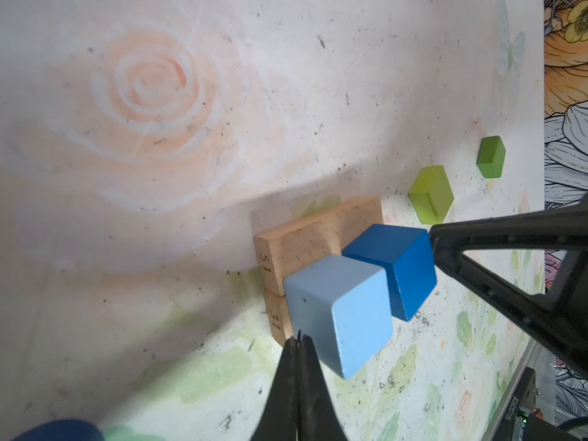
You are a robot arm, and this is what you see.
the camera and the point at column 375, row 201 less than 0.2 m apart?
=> yep
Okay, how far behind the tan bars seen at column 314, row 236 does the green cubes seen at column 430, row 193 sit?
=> 0.056 m
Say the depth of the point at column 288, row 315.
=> 0.109 m
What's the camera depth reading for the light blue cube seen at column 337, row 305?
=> 0.084 m
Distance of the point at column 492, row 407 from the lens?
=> 0.319 m
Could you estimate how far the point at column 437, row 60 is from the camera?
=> 0.194 m
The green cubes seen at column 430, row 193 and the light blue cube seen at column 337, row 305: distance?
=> 0.127 m
